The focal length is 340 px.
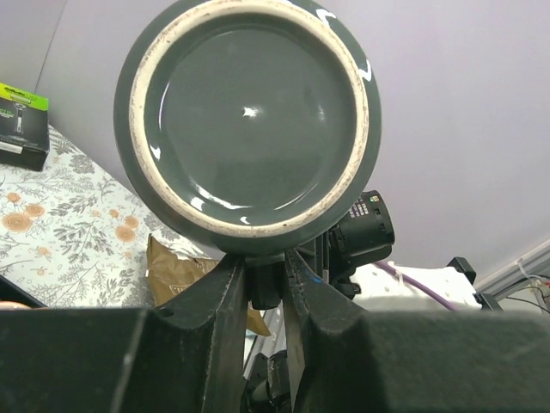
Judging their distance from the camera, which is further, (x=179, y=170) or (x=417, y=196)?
(x=417, y=196)

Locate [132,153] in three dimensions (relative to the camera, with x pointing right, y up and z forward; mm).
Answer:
(-39, 16, 97)

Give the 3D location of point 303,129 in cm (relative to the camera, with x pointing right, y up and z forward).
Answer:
(1.1, 2.4, 10.3)

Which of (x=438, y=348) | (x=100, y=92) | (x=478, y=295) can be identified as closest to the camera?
(x=438, y=348)

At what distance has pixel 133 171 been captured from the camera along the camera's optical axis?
9.9cm

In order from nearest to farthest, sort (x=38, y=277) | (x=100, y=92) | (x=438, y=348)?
(x=438, y=348), (x=38, y=277), (x=100, y=92)

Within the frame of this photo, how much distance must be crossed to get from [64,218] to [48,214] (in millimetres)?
27

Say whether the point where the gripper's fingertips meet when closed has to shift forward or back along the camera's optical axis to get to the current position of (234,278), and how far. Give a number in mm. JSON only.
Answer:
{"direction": "back", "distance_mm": 49}

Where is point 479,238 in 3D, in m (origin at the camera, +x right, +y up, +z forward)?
(0.427, -0.059, 0.673)

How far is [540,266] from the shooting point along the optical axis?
64.7cm

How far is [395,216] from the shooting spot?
27.30 inches

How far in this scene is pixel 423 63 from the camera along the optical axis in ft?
1.870

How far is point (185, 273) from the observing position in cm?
62.7

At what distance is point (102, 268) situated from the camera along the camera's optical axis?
1.953 ft

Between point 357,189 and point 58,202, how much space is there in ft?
2.201

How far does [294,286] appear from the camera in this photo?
9.5cm

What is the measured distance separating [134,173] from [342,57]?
0.229 feet

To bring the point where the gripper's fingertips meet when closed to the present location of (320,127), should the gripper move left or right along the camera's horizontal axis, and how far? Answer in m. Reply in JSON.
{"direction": "right", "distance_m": 0.017}

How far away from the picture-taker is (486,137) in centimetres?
59.6

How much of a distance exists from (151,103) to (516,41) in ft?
2.152

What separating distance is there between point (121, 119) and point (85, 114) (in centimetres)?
79.7

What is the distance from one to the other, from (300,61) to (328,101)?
15 millimetres

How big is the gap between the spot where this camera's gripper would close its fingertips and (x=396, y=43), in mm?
558

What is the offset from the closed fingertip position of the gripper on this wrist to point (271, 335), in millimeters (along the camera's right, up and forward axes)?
(10, -262, 597)

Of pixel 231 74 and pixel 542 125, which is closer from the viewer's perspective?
pixel 231 74

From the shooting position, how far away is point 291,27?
96 millimetres
